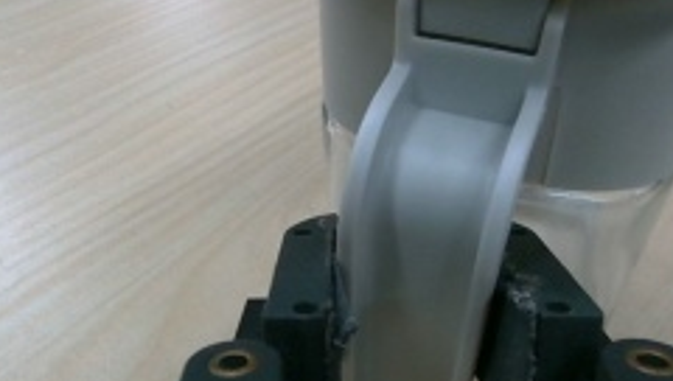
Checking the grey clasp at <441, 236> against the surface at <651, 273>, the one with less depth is the grey clasp at <441, 236>.
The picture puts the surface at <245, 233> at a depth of 19cm.
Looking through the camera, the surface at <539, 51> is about 7cm away.
